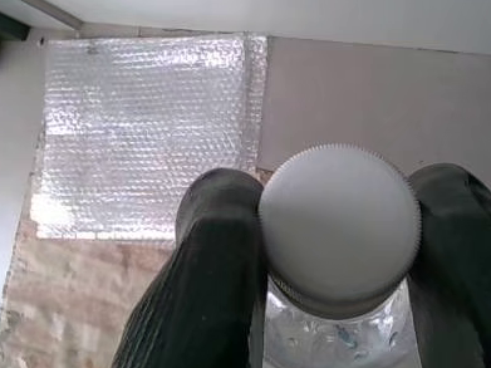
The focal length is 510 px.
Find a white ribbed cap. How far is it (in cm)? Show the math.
Location: (338, 211)
Edges: (326, 146), (359, 314)
Span in the image = sqrt((359 - 326)^2 + (314 - 146)^2) = 171 px
Actual span ≈ 2.8 cm
Distance from the camera = focal length * actual span / span in the image = 510 * 2.8 / 171 = 8.4 cm
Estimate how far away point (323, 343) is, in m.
0.104
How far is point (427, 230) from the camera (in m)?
0.077
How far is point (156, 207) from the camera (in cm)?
69.6
